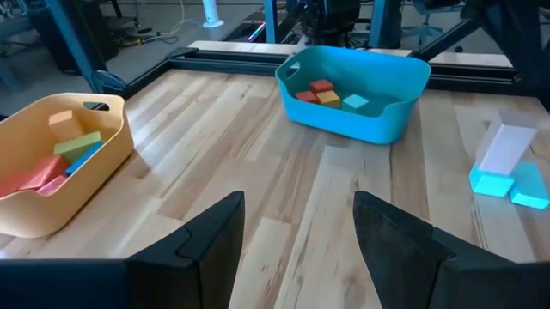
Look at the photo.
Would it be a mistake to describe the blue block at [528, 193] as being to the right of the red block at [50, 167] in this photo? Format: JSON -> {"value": "no"}
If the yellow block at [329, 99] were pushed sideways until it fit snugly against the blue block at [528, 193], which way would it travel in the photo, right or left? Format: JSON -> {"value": "right"}
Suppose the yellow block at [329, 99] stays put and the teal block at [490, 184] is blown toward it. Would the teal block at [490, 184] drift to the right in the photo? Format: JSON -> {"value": "no"}
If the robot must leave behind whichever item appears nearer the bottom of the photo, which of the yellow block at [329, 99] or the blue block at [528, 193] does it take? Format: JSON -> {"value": "the yellow block"}
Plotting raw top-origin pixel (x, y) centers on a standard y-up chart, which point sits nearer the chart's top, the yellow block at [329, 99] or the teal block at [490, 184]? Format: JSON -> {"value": "the teal block"}
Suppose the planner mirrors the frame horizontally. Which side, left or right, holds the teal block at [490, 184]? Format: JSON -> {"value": "left"}
